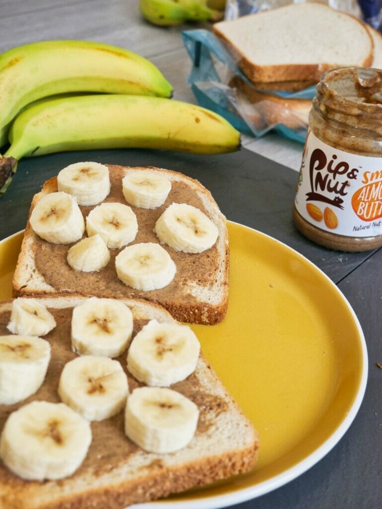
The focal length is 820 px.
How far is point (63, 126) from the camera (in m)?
0.542
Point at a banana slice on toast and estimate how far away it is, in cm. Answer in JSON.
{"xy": [160, 419], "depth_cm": 33.5}
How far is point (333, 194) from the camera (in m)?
0.467
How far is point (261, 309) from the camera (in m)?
0.439
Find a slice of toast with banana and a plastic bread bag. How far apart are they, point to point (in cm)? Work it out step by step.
Slice of toast with banana: at (124, 239), depth ≈ 43.6 cm
Plastic bread bag: at (241, 92), depth ≈ 63.7 cm
Gap across the image ≈ 13.9 cm
Depth gap = 63.7 - 43.6 = 20.1 cm
Straight-line distance = √(gap across the image² + depth gap²) = √(13.9² + 20.1²) = 24.4 cm
